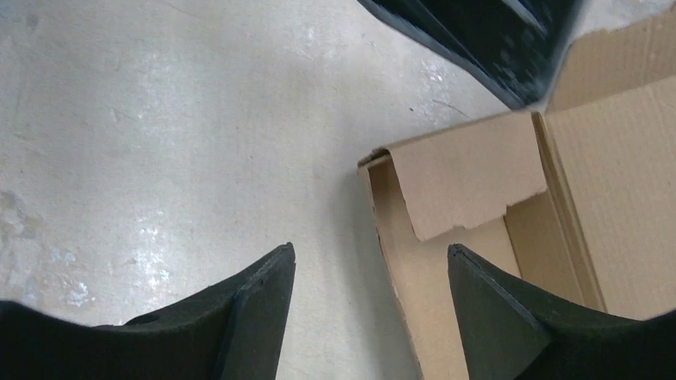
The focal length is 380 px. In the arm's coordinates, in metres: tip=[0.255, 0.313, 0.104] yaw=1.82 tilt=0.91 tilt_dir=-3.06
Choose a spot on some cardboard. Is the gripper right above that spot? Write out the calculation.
Cardboard: at (620, 238)
Spot straight below the gripper: (343, 228)
Error right in the picture ≈ 0.145 m
Error up in the picture ≈ -0.003 m
Picture right, in the arm's axes = (cos(yaw), sin(yaw)) = (cos(1.82), sin(1.82)) = (-0.247, 0.969)
Picture up, in the arm's axes = (-sin(yaw), cos(yaw)) = (-0.969, -0.247)
Move = error right × picture right + error up × picture up = 0.145 × (-0.247, 0.969) + (-0.003) × (-0.969, -0.247) = (-0.033, 0.141) m
New position = tip + move = (0.255, 0.313) + (-0.033, 0.141) = (0.222, 0.454) m
Length of the move = √((-0.033)² + 0.141²) = 0.145 m
Lined up (within 0.02 m)? 0.145 ≥ 0.02, so no
